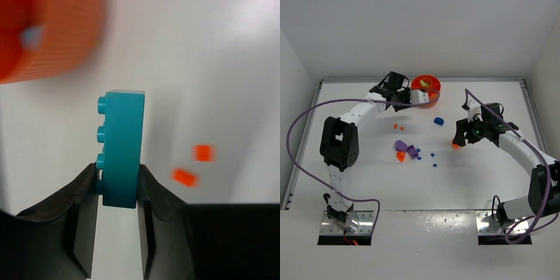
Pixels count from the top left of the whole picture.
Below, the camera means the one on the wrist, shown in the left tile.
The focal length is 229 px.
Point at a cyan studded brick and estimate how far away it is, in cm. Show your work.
Pixel: (122, 149)
Endpoints: (114, 206), (122, 90)
Size in pixels = sqrt((122 - 114)^2 + (206 - 90)^2) = 116 px
Physical size ≈ 6.6 cm
Depth = focal length * physical size / size in pixels = 229 * 6.6 / 116 = 13.0 cm
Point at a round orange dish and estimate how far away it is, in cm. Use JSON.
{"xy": [21, 35], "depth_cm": 20.5}
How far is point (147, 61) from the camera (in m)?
0.232
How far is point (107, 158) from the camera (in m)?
0.126
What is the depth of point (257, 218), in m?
0.033
